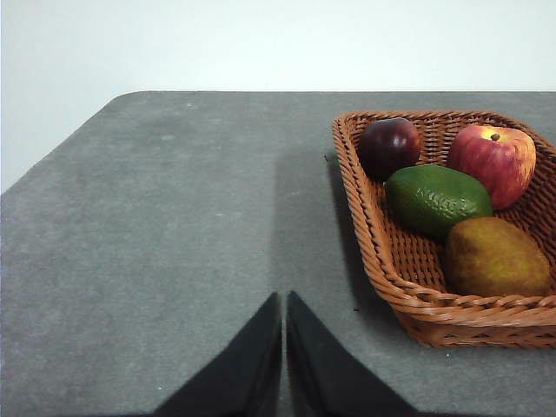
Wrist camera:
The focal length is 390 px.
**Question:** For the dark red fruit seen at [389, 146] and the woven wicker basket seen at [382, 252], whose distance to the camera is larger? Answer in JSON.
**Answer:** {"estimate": "dark red fruit"}

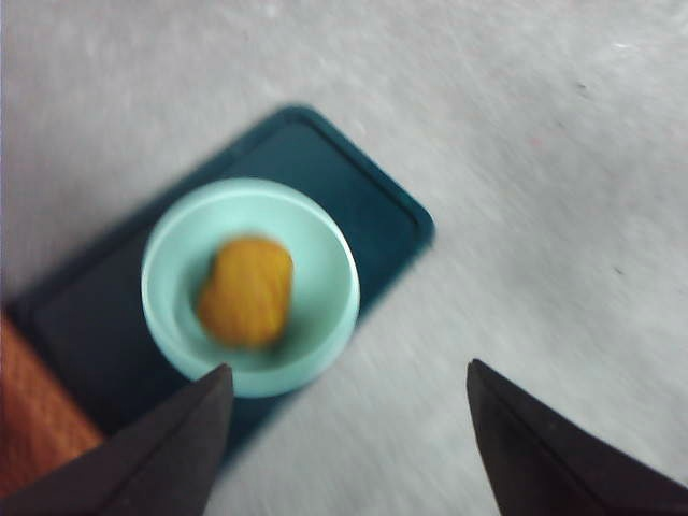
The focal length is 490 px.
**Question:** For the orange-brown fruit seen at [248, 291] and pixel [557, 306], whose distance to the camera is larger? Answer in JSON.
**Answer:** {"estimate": "pixel [557, 306]"}

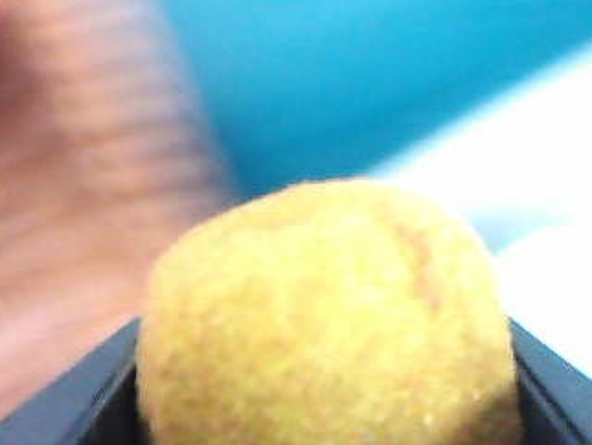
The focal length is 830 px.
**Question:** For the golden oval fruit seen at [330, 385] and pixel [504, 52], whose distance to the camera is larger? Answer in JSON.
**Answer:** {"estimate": "pixel [504, 52]"}

